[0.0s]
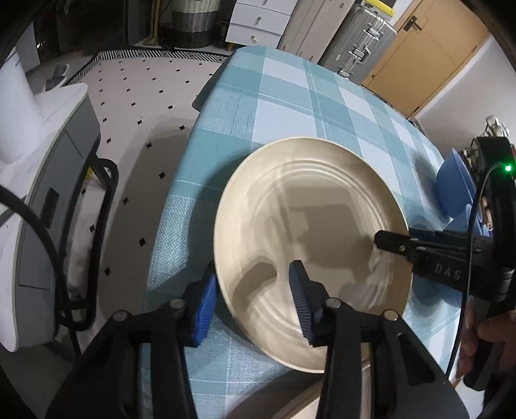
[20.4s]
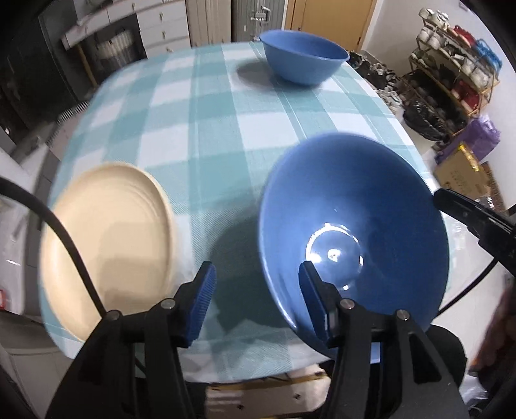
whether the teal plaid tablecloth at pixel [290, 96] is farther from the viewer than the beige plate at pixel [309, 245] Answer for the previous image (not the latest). Yes
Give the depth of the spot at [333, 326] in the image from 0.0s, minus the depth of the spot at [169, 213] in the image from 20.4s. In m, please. -0.100 meters
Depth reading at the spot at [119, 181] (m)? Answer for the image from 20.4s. 0.187 meters
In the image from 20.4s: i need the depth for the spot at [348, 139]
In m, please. 0.142 meters
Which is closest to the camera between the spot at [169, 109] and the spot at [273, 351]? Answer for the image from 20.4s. The spot at [273, 351]
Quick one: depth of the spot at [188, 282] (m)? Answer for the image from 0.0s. 0.124 meters
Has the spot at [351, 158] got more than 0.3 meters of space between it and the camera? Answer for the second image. No
